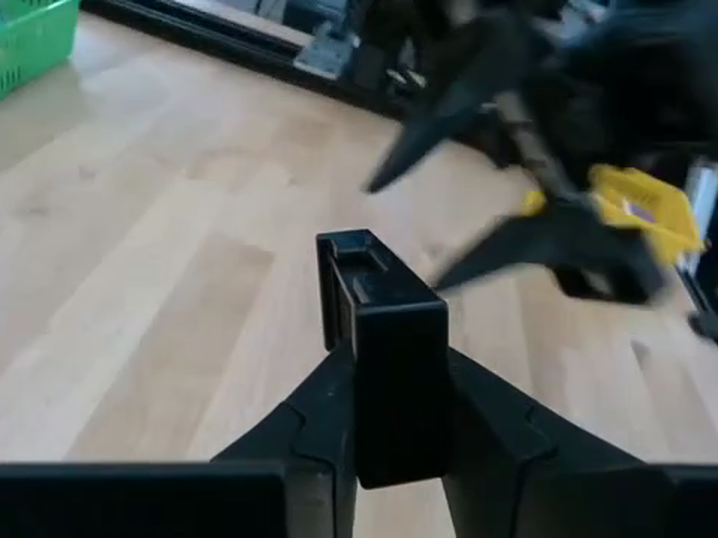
### At what distance from the camera does the small black block located at (x=371, y=305) appear? In mm, please. Format: JSON
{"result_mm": 86}

### Looking at this photo, what's the depth of the spot at pixel (x=567, y=339)? In mm, please. Format: JSON
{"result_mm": 360}

### How far is the spot at pixel (x=501, y=308) from where the picture was taken? In mm, please. Format: JSON
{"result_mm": 365}

### What distance separates the spot at pixel (x=501, y=308) from the small black block located at (x=371, y=305)? In mm, please. Format: JSON
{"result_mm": 299}

### Give me the range from the camera to the spot at pixel (x=485, y=513). In mm, please. Format: JSON
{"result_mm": 71}

### What's the straight distance from the spot at pixel (x=2, y=190) over to the spot at pixel (x=530, y=235)? In mm, please. Format: JSON
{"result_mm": 317}

### How far is the spot at pixel (x=530, y=235) from where the picture was taken? In mm, please. Format: JSON
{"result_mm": 210}

